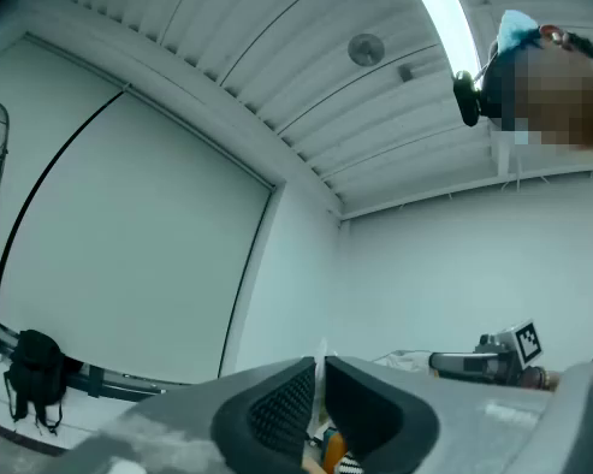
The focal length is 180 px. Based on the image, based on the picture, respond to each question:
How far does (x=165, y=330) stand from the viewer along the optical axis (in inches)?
39.28

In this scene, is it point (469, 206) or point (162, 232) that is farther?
point (469, 206)

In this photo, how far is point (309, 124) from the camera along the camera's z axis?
62.60 inches

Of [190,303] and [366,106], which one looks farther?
[366,106]

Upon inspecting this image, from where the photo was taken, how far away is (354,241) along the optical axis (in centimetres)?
217.4

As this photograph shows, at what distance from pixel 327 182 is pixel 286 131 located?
2.444 feet

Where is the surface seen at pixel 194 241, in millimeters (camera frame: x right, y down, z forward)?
(-776, 18, 1299)

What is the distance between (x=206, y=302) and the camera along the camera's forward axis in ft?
4.107

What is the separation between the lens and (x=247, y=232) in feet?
5.398

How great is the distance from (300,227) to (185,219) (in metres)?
1.038

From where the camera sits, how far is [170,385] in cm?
103.2

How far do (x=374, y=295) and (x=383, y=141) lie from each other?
1.515m

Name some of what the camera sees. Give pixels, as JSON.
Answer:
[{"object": "tea bag", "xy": [320, 359]}]

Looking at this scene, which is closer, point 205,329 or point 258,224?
point 205,329

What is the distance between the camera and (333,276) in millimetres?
2058

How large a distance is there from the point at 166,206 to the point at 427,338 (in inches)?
90.66

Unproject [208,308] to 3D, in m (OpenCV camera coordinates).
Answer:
(-0.677, 0.527, 1.250)

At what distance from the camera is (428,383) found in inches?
1.98
